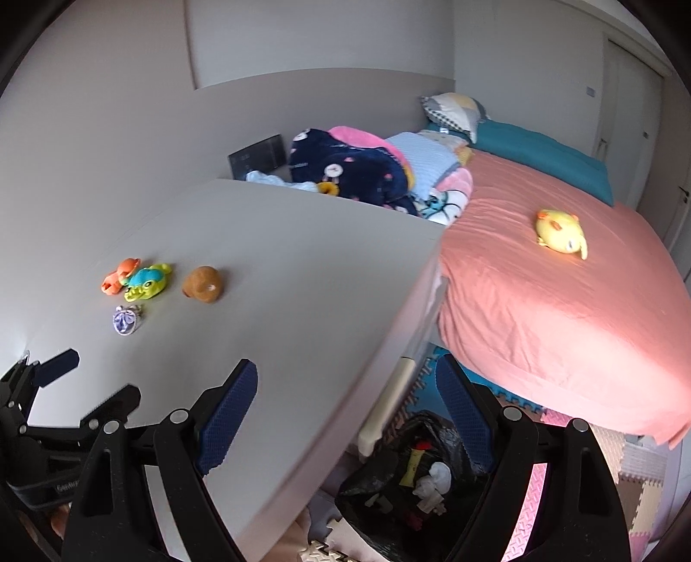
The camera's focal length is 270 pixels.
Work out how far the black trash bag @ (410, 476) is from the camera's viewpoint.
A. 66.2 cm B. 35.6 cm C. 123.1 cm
A

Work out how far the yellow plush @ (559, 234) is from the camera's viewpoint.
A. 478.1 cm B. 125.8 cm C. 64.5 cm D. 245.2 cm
C

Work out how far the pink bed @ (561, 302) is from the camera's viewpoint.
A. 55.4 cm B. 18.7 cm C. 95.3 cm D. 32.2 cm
A

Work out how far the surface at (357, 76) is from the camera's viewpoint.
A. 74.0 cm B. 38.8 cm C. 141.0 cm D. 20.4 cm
A

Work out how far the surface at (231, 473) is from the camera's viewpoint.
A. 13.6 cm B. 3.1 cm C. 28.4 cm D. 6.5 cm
A

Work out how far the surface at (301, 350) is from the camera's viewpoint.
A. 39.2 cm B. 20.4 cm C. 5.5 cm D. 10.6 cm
B

